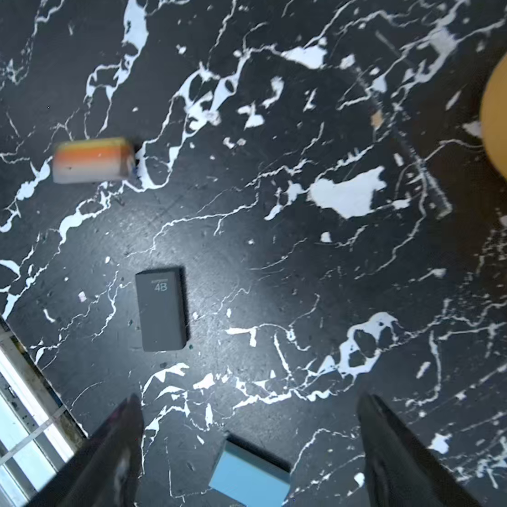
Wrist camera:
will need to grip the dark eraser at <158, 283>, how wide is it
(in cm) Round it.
3 centimetres
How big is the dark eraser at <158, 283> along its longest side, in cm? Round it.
4 centimetres
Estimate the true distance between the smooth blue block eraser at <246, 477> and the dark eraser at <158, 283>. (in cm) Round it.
12 centimetres
